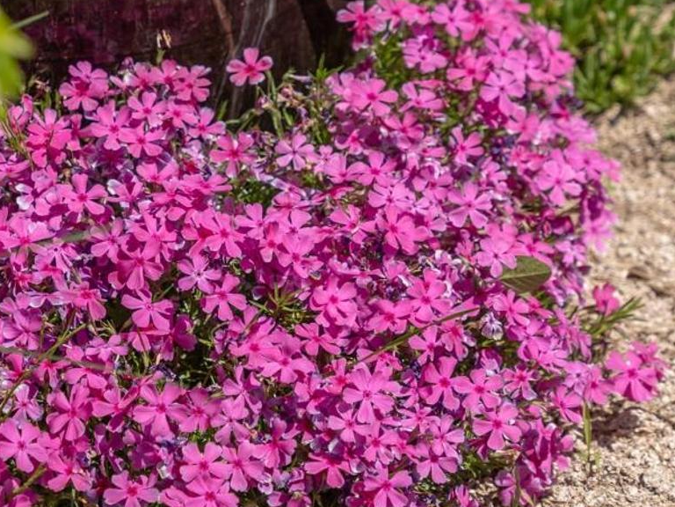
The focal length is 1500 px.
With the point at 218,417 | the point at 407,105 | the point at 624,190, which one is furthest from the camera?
the point at 624,190

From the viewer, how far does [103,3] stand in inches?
114

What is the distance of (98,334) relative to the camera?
8.84ft

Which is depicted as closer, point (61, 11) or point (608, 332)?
point (61, 11)

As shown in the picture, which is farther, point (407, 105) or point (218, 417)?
point (407, 105)

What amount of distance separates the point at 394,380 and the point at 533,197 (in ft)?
2.23

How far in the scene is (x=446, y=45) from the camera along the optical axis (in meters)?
3.39

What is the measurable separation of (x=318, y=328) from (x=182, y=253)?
0.28 metres

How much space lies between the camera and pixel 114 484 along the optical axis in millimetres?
2492

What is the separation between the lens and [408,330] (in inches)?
109

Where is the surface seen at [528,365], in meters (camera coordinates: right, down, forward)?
(0.37, 0.22, 2.96)

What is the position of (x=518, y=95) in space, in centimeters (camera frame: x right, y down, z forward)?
(38, -33, 319)

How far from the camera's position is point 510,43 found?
3383mm

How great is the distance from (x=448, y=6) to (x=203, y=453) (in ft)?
4.18

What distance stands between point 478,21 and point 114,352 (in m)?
1.22

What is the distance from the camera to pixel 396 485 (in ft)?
8.62

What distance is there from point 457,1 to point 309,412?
1.24 metres

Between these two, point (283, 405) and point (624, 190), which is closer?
point (283, 405)

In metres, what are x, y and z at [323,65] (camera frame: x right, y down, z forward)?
(-0.03, -0.42, 3.32)

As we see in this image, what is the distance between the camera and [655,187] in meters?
4.00

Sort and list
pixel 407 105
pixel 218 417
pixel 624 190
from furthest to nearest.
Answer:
pixel 624 190
pixel 407 105
pixel 218 417

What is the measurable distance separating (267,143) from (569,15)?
1.37 m

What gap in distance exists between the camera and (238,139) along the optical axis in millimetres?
2886
